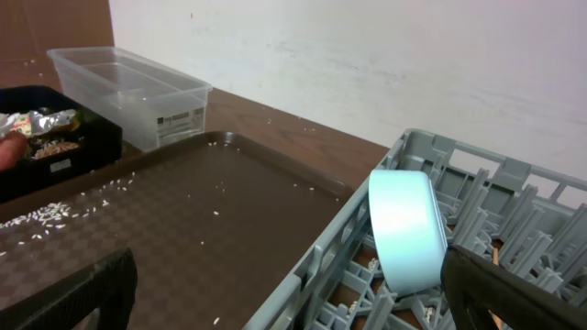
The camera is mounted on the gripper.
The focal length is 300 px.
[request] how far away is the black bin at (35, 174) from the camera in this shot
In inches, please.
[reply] 13.8 in
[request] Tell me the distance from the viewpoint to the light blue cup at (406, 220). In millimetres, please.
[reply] 230 mm
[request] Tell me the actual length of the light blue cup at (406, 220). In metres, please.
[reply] 0.100 m
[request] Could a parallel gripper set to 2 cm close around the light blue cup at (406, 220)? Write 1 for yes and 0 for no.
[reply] 0
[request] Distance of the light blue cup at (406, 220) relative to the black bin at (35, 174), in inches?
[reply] 16.3 in
